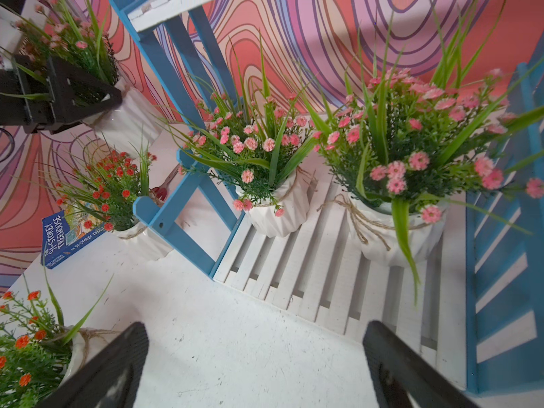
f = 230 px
depth reading for pixel (233,316): 11.8 inches
pixel (404,46) range from camera: 15.7 inches
far object pixel (407,145) vs pixel (270,200): pixel (270,200)
